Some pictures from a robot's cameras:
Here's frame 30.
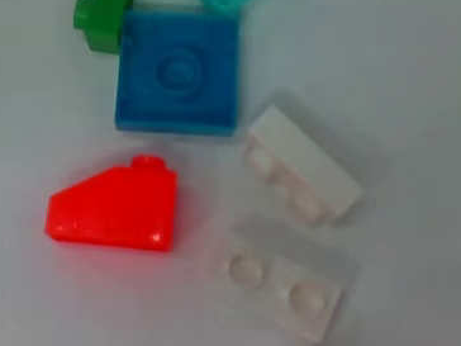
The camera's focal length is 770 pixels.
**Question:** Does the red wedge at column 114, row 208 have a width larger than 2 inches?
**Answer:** No.

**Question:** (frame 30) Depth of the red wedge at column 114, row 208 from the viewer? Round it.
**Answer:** 8 inches.

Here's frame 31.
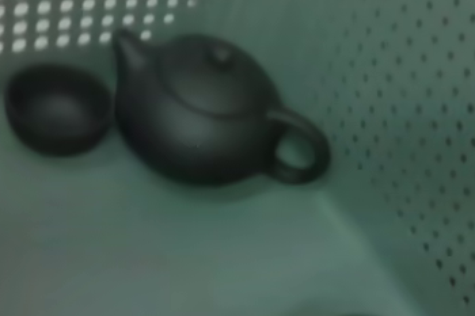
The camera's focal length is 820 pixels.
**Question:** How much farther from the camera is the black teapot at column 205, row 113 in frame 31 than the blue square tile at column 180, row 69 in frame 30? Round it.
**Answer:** 6 inches.

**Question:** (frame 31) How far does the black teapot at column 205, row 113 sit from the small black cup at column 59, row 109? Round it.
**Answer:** 3 inches.

